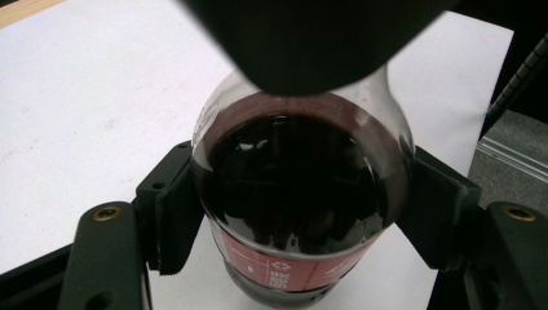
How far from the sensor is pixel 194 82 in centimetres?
28.0

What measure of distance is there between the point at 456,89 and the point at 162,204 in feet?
1.04

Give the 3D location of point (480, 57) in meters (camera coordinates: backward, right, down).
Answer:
(-0.320, 0.237, -0.113)

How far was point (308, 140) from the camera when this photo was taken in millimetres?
65

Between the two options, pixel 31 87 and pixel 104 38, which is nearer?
pixel 31 87

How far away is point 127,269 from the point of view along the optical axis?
5.4cm

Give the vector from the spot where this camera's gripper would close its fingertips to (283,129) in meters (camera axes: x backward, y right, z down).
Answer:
(0.046, -0.008, -0.008)

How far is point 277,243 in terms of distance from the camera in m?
0.07

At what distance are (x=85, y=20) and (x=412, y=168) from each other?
1.324ft

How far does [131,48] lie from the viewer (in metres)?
0.31

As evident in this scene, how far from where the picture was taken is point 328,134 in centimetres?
6.6

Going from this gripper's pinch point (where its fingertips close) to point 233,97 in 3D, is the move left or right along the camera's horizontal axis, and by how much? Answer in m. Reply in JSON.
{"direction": "left", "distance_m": 0.020}

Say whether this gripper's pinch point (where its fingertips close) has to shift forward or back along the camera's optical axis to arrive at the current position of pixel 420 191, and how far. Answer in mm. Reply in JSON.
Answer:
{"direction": "back", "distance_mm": 24}

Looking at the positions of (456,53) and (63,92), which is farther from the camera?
(456,53)

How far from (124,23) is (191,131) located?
195 millimetres

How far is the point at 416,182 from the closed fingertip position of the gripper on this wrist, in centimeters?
4.3

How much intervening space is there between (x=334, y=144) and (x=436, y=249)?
0.05 metres

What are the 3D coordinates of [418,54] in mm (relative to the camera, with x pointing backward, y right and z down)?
(-319, 165, -115)

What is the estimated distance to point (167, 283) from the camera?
175 mm

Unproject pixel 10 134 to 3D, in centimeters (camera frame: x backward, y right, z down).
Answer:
(-23.5, -22.2, -1.7)

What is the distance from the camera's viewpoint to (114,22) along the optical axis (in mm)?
335

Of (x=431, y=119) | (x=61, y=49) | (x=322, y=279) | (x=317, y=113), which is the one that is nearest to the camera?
(x=317, y=113)

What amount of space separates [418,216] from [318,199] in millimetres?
42

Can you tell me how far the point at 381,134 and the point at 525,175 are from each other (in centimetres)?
108.8

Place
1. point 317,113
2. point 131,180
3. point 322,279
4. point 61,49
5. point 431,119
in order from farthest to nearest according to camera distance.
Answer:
point 61,49
point 431,119
point 131,180
point 322,279
point 317,113

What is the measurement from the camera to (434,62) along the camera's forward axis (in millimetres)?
312
